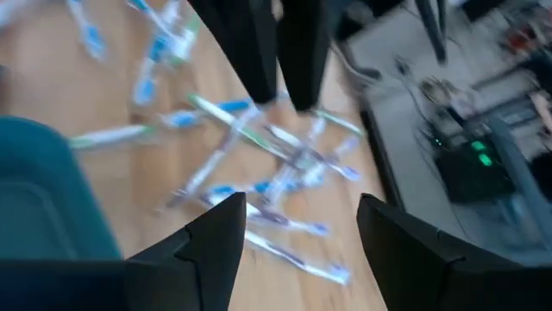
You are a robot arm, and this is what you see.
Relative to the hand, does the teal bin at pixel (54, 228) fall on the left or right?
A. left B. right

A

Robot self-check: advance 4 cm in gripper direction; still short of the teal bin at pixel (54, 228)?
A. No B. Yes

B

